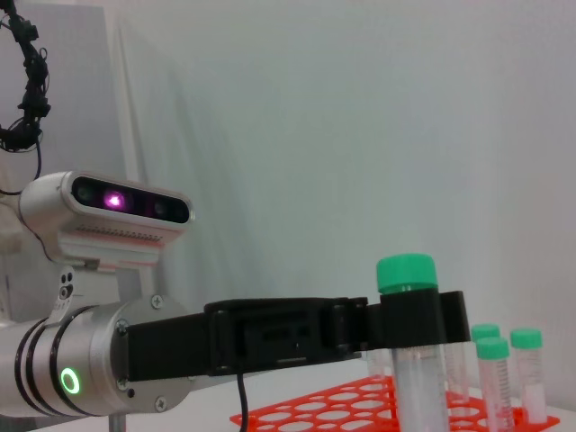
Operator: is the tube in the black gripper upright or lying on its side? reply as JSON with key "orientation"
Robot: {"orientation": "upright"}
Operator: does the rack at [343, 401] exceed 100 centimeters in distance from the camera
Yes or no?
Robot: No.
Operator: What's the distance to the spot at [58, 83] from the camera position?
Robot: 175.1 centimeters.
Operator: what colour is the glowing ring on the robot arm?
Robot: bright green
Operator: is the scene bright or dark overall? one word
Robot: bright
